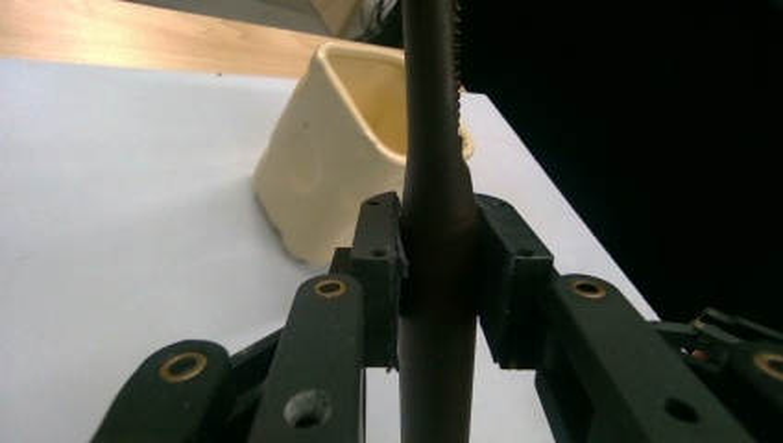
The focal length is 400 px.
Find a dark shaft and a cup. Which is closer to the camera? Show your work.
Dark shaft: at (438, 203), depth ≈ 8.6 cm
Cup: at (333, 157), depth ≈ 19.8 cm
Comparison: 8.6 < 19.8
Closer: dark shaft
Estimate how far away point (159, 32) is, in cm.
32.9
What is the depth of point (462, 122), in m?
0.497
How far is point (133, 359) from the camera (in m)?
0.179
